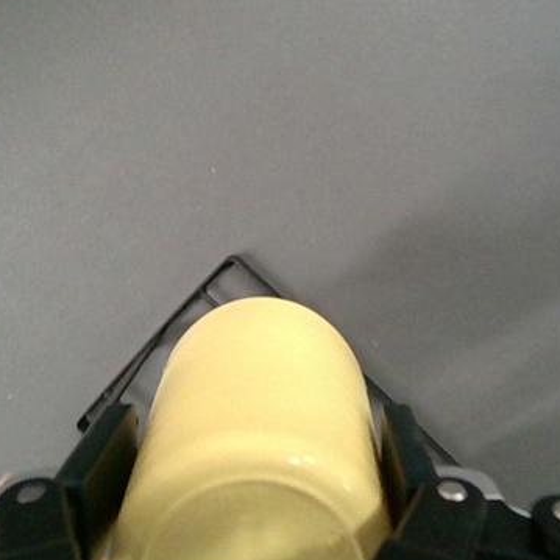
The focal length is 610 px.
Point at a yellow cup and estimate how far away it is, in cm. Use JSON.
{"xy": [255, 501], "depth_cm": 11.8}
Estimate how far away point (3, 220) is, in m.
0.330
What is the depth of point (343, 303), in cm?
33.6
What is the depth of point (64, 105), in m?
0.323
